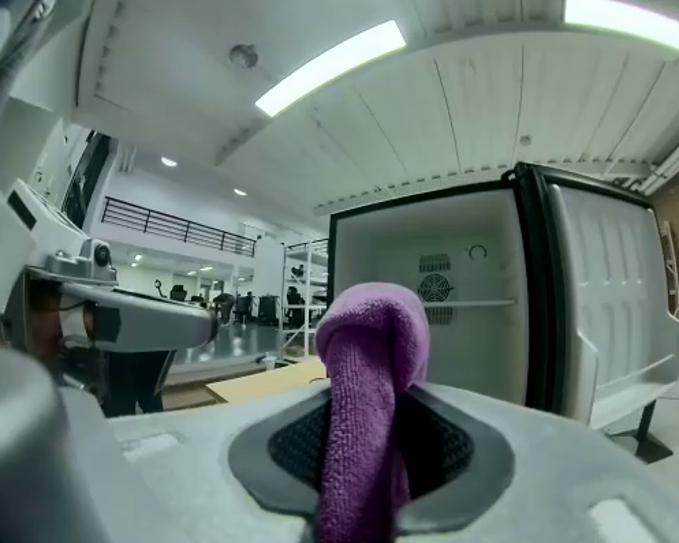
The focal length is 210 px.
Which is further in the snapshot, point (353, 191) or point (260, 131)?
point (353, 191)

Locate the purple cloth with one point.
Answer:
[362,377]

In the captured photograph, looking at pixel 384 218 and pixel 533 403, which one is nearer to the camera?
pixel 533 403

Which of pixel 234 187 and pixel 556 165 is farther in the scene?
pixel 234 187

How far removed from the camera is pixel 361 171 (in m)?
2.573

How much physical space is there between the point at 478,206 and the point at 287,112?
2.128 metres

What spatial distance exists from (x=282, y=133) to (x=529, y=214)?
2418 mm

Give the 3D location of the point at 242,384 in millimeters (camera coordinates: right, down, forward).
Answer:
(-326, 361, 613)

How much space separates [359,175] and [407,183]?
712 millimetres

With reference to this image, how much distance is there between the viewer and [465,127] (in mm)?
1607

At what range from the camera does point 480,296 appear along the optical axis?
16.67 inches

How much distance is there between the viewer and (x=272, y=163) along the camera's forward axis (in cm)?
247.8

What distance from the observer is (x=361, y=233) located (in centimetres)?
49.6

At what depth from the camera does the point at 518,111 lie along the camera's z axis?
1.200 metres

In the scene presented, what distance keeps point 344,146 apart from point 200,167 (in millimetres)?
2055

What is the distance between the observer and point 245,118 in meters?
1.807

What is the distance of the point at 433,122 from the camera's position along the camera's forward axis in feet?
5.398

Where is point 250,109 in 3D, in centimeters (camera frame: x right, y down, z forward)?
(-92.3, -156.5, 170.8)
